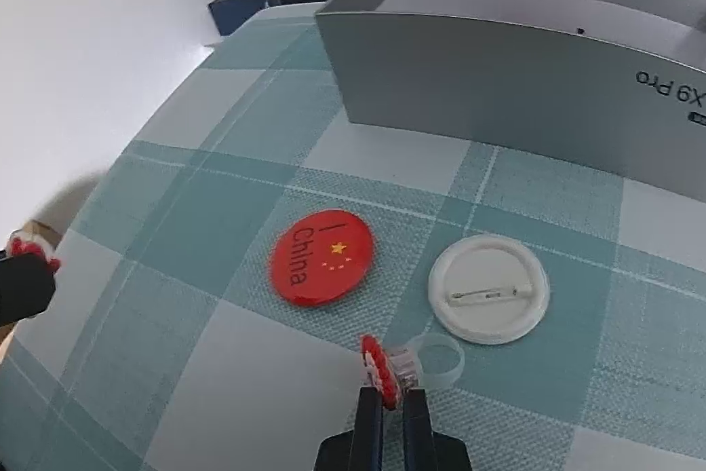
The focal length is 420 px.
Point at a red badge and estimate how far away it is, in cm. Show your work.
Position in the image: (327, 252)
Edge pixels: (272, 283), (371, 233)
Span in the image = √((371 - 272)² + (283 - 233)²) = 111 px
Actual span ≈ 4.2 cm
Depth = focal length · actual span / span in the image = 420 · 4.2 / 111 = 15.9 cm
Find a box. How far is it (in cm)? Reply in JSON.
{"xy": [624, 70], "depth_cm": 11.4}
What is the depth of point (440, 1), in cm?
20.1
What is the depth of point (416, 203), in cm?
16.8
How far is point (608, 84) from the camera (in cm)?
12.2
